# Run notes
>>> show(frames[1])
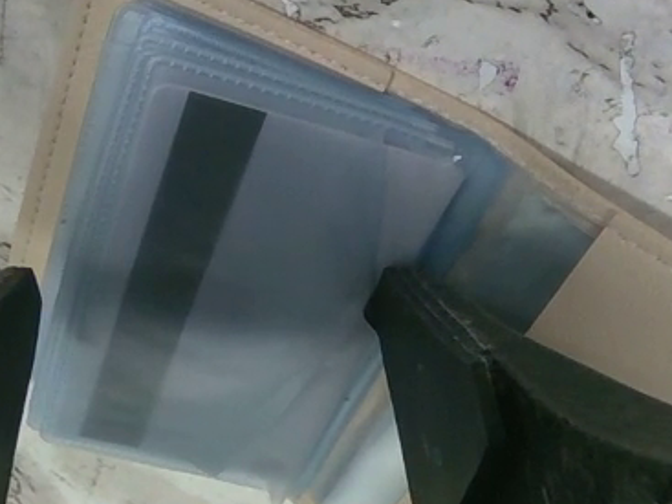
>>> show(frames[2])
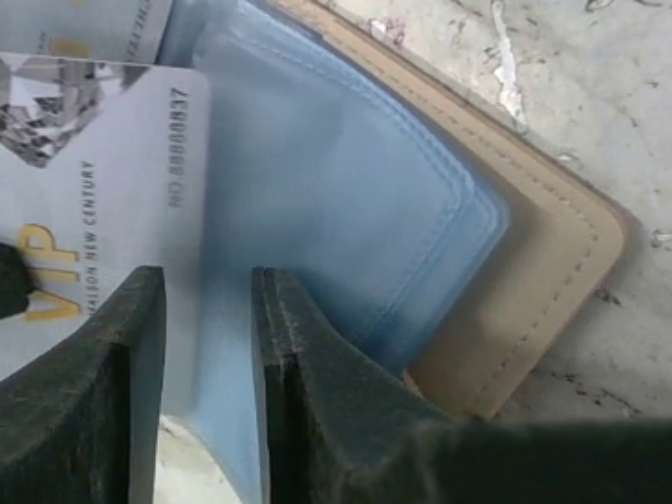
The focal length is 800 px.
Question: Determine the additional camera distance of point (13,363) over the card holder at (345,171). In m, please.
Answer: 0.035 meters

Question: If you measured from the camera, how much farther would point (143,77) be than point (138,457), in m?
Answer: 0.023 meters

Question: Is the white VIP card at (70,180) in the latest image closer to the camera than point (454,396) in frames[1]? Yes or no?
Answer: No

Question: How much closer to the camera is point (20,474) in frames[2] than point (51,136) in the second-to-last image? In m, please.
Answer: 0.108 meters

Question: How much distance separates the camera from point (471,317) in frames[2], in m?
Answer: 0.137 meters

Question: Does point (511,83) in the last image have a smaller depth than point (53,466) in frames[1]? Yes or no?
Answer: Yes

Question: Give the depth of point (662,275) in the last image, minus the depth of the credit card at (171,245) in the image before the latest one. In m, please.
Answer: -0.024 meters

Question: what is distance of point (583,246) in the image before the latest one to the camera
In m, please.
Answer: 0.132 meters

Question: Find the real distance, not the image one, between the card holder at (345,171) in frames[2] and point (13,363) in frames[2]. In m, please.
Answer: 0.089 meters

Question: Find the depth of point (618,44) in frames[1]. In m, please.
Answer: 0.126 meters

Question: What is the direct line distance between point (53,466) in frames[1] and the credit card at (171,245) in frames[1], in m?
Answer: 0.107 meters

